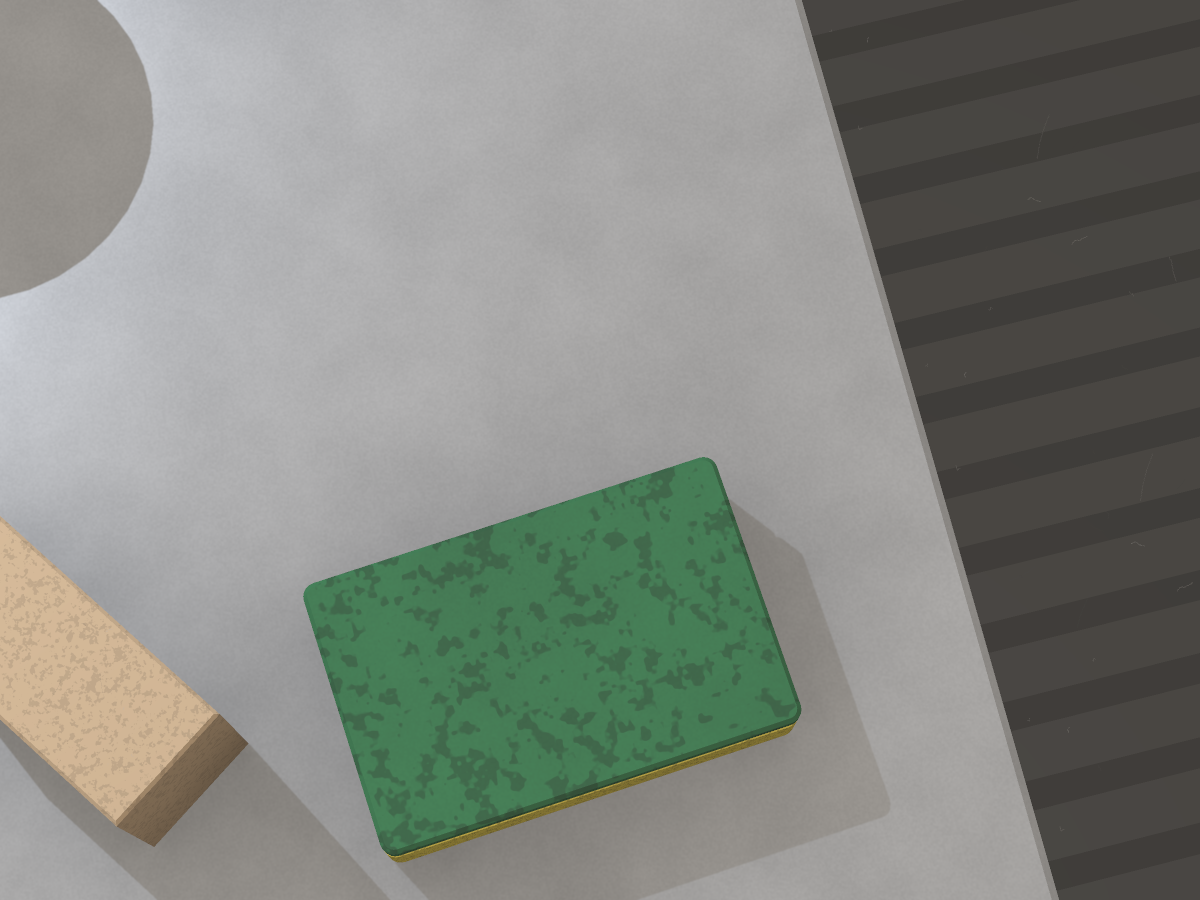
Say the depth of the point at (523,718). (Unit: centimeters) Digits only.
60.3
Say the depth of the point at (678,297). (Unit: centimeters) Digits only.
65.1
Say the depth of the sponge at (551,659). (Unit: centimeters) Digits only.
60.6
Say the depth of the point at (595,630). (Unit: centimeters) Digits only.
60.7
Say the depth of the point at (677,466). (Unit: centimeters) Digits only.
61.6
Say the depth of the point at (948,209). (Unit: centimeters) Digits only.
153.8
Between the point at (470,800) and the point at (1114,749), what's closest to the camera?
point at (470,800)
The sponge at (551,659) to the point at (523,718), how far, in centimeters? Digits only.
1.4
